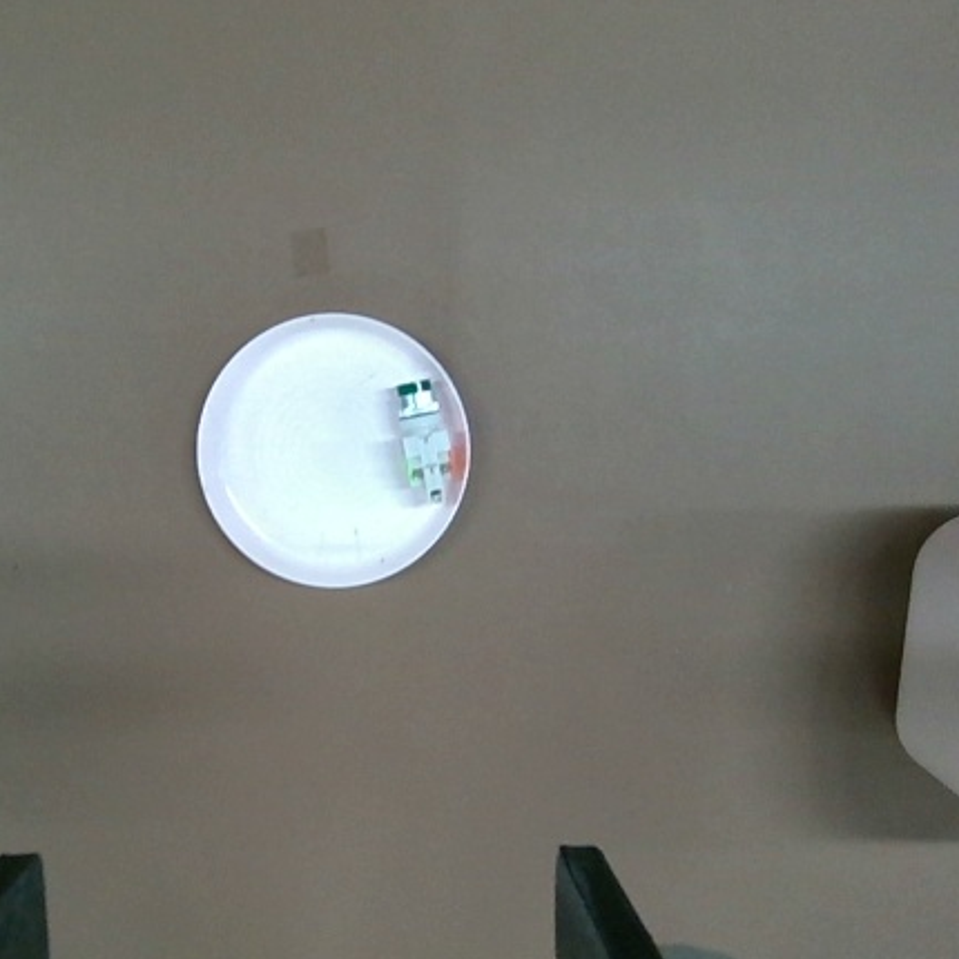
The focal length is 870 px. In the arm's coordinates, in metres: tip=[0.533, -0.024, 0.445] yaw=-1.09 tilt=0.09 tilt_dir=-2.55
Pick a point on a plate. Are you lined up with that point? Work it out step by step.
Plate: pixel (306, 491)
Spot straight below the gripper: (340, 516)
Offset right in the image ~ -0.023 m
Offset up in the image ~ 0.017 m
Image right, in the arm's axes = (cos(yaw), sin(yaw)) = (cos(-1.09), sin(-1.09)) = (0.462, -0.887)
Image up, in the arm's axes = (-sin(yaw), cos(yaw)) = (0.887, 0.462)
Move = offset right * image right + offset up * image up = -0.023 * (0.462, -0.887) + 0.017 * (0.887, 0.462) = (0.004, 0.028) m
Target = tip + move = (0.533, -0.024) + (0.004, 0.028) = (0.537, 0.004) m
Length of the move = sqrt(0.004**2 + 0.028**2) = 0.028 m
Lined up (within 0.02 m)? 0.028 >= 0.02, so no
